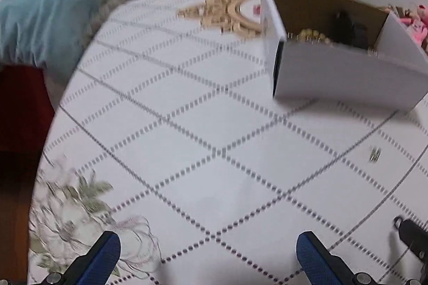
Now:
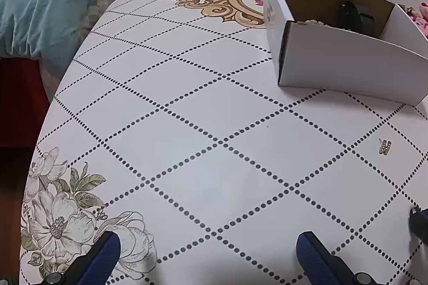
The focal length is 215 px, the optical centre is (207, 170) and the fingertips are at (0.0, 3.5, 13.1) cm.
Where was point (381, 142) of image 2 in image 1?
[371, 150]
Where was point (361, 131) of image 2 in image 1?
[352, 139]
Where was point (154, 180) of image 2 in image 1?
[158, 188]
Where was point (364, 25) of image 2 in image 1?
[357, 36]
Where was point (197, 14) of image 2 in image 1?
[197, 24]
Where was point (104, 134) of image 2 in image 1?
[109, 143]
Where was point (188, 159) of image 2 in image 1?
[189, 168]
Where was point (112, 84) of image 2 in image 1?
[116, 94]
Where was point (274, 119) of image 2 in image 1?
[270, 129]
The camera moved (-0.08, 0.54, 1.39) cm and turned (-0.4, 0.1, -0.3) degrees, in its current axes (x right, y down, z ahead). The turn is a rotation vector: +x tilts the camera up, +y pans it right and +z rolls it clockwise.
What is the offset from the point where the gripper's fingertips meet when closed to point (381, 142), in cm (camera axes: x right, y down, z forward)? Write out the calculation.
Match in image 1: (371, 150)
Lens distortion: too large to triangulate
Depth by eye ≈ 14.4 cm
Right of the camera ≈ 15.5 cm
Down from the camera ≈ -2.4 cm
From the fingertips = (right, down, depth) - fingertips = (15.5, -2.4, 14.4) - (0.0, 3.5, 13.1) = (15.5, -5.9, 1.3) cm
Between the fingers? no
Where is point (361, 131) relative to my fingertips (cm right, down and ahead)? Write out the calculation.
Match in image 1: (352, 139)
Lens distortion: too large to triangulate
Depth by eye ≈ 15.1 cm
Right of the camera ≈ 13.5 cm
Down from the camera ≈ -3.4 cm
From the fingertips = (right, down, depth) - fingertips = (13.5, -3.4, 15.1) - (0.0, 3.5, 13.1) = (13.5, -6.9, 2.0) cm
Between the fingers? no
